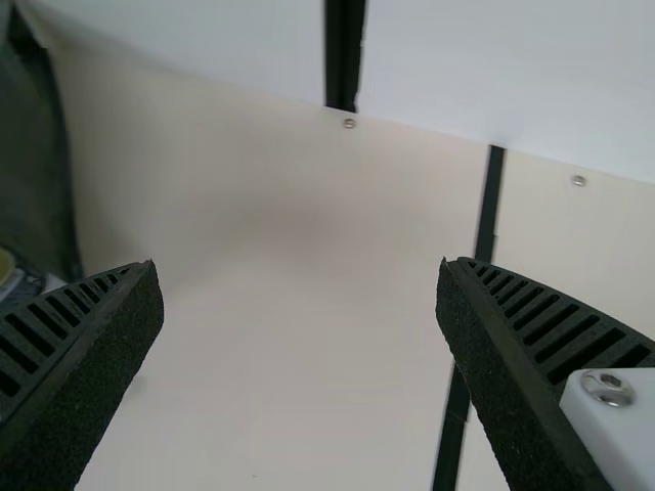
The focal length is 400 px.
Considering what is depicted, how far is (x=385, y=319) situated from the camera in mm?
360

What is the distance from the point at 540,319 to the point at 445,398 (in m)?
0.276

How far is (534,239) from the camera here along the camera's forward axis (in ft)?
1.303

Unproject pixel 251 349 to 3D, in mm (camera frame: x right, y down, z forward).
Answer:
(-66, 90, 346)

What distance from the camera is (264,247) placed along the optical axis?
39.1 centimetres

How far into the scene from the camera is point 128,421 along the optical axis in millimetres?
319

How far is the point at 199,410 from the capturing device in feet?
1.062

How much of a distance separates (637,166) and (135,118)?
1.813ft

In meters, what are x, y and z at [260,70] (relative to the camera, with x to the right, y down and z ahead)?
(-0.078, -0.201, 0.460)

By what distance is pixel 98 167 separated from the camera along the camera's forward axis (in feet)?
1.423

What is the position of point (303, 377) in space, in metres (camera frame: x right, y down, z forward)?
(-0.021, 0.111, 0.336)

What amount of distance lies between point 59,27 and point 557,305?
2.077ft

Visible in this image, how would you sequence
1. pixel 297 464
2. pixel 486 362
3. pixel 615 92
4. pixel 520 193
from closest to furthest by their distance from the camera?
1. pixel 486 362
2. pixel 297 464
3. pixel 615 92
4. pixel 520 193

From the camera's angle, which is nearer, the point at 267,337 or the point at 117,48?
the point at 267,337

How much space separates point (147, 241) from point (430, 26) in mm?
332

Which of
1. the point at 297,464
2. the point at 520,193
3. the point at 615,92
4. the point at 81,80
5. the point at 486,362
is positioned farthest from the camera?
the point at 81,80

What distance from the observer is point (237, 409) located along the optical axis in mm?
324

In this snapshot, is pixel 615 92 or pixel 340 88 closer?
pixel 615 92

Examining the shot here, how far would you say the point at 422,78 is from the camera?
0.405m

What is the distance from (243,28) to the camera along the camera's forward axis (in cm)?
41.8

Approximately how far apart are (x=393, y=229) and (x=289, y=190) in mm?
115

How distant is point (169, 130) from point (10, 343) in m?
0.428
